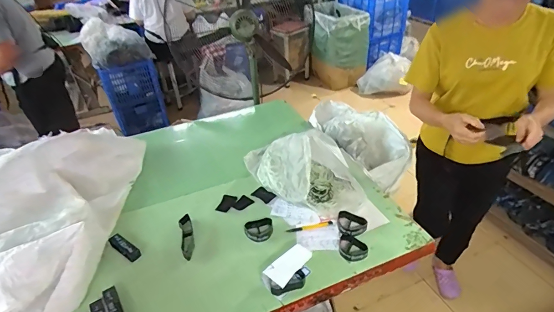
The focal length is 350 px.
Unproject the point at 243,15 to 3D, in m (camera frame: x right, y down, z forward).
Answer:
(-0.158, -0.661, 1.638)

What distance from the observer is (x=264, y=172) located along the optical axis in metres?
1.24

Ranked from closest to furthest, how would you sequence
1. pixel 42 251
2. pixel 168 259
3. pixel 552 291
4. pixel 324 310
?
pixel 42 251 < pixel 168 259 < pixel 324 310 < pixel 552 291

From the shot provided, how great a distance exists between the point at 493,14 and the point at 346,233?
0.76 meters

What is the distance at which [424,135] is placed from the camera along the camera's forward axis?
132.0 centimetres

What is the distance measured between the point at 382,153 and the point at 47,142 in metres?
1.36

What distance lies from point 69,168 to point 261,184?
2.360ft

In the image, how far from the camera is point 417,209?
1419 mm

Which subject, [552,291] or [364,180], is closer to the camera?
[364,180]

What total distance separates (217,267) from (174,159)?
2.882 ft

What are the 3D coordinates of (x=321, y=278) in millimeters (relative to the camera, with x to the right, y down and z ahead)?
(118, 322, 914)

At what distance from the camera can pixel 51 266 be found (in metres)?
0.86

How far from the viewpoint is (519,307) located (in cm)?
157.7

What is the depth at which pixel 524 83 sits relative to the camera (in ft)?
3.58

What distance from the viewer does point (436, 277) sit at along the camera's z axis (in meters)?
1.67

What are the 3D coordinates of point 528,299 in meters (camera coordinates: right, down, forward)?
(1.161, 0.660, 1.603)

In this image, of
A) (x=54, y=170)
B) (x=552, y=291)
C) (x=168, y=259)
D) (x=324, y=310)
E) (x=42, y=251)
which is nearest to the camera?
(x=42, y=251)

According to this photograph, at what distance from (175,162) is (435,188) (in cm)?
119.3

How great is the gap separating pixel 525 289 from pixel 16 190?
85.43 inches

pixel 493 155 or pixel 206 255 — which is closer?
pixel 206 255

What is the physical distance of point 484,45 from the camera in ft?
3.44

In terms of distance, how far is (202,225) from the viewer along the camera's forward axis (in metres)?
1.12

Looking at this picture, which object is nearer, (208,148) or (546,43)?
(546,43)
